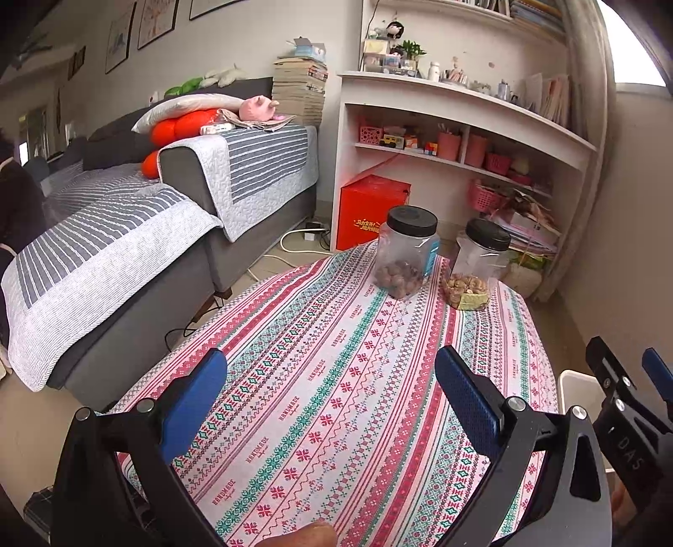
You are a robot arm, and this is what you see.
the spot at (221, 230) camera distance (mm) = 726
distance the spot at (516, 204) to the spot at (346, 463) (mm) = 1062
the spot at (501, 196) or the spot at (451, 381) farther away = spot at (501, 196)
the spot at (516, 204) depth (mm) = 818
